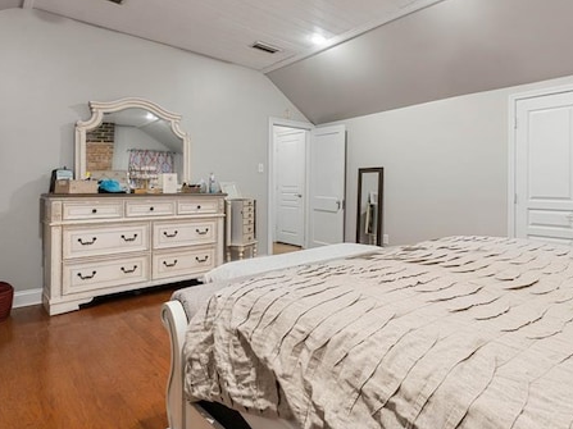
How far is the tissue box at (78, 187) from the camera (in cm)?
315.3
